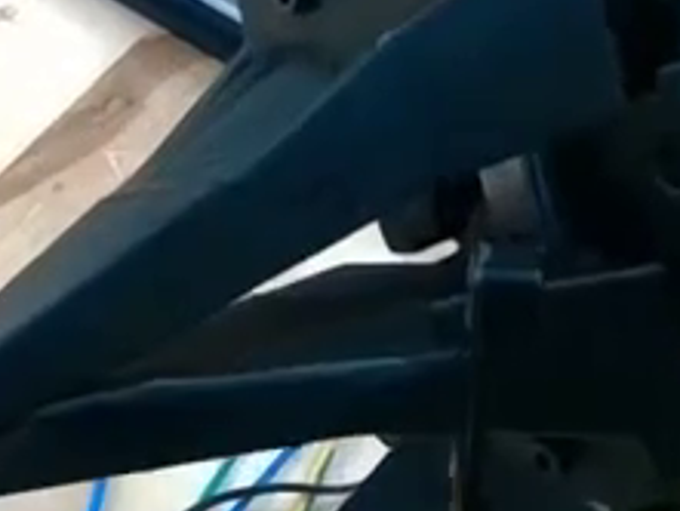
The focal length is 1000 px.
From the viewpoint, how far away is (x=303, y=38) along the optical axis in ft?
0.379

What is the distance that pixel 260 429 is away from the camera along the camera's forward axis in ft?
0.329

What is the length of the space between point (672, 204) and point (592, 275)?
0.014 m

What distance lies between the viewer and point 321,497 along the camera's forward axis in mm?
263

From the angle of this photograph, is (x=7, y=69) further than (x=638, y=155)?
Yes

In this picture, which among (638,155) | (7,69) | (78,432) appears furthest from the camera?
(7,69)

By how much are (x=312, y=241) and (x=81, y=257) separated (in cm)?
2.2

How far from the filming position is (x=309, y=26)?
0.117 m

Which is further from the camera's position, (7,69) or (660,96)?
(7,69)

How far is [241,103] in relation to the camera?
10.9cm

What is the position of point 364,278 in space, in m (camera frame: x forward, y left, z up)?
(0.120, -0.003, -0.003)

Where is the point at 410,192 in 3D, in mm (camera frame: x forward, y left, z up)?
(103, -7, 6)

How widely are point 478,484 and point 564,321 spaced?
0.024 m

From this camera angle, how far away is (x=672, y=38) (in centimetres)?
11.2

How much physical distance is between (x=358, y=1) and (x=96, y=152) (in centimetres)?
24.4

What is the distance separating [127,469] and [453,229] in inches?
2.29

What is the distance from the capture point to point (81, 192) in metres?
0.317

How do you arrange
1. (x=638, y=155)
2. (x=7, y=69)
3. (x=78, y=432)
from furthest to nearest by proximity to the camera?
(x=7, y=69)
(x=638, y=155)
(x=78, y=432)

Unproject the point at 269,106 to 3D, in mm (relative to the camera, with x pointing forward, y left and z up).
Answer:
(104, 7, 15)

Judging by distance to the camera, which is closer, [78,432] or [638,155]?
[78,432]

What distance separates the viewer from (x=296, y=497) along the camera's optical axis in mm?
258

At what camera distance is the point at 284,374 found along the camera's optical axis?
0.101 meters

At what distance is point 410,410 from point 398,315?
10 mm
